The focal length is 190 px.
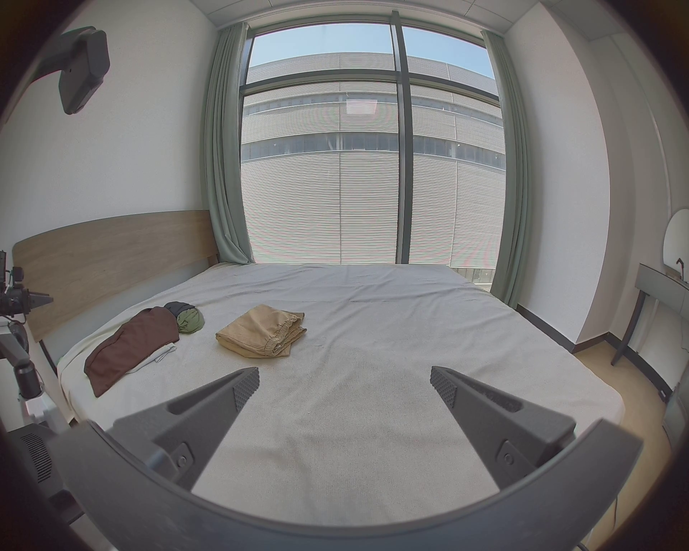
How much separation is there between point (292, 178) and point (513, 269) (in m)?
2.04

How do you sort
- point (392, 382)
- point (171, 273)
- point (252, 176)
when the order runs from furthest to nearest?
point (252, 176), point (171, 273), point (392, 382)

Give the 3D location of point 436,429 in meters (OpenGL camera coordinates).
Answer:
(0.175, -0.289, -0.267)

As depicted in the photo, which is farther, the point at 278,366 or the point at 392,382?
the point at 278,366

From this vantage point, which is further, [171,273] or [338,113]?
[338,113]

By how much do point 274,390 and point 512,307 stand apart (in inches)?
75.66

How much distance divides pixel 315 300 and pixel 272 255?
0.94 meters

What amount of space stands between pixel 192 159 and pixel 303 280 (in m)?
1.39

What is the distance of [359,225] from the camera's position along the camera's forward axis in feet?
4.98

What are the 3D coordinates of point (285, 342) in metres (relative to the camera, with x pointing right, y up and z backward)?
(-0.168, -0.194, -0.515)

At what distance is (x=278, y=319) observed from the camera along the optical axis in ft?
1.93

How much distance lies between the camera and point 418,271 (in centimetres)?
126.2

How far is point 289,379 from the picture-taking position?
407mm

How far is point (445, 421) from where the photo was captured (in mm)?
279

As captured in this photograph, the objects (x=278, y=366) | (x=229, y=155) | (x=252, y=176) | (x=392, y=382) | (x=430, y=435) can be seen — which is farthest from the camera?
(x=252, y=176)

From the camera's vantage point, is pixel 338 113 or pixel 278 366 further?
pixel 338 113

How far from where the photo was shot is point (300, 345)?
52.9cm

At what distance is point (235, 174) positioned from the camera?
4.048 ft

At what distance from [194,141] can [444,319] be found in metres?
2.11

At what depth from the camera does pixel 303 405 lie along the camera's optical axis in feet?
1.12

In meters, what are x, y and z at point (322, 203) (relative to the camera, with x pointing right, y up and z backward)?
(-0.172, 0.595, -1.461)

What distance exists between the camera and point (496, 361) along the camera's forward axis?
1.331ft

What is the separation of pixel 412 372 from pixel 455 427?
16.6cm
